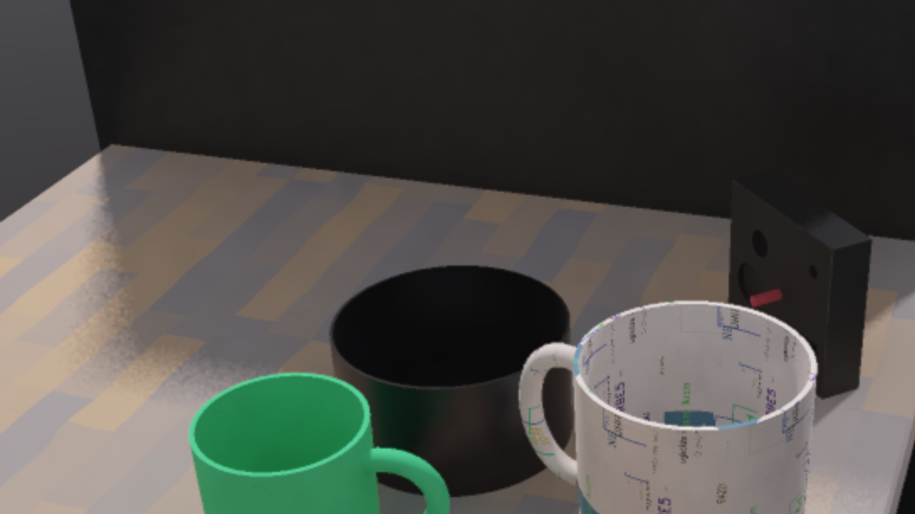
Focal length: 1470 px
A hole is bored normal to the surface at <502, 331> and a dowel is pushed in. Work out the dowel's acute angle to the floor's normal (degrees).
90
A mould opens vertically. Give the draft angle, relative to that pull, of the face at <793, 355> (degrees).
0
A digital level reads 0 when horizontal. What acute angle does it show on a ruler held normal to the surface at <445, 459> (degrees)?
1
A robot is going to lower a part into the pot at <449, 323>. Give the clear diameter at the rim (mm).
112
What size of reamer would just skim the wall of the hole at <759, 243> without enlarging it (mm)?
15
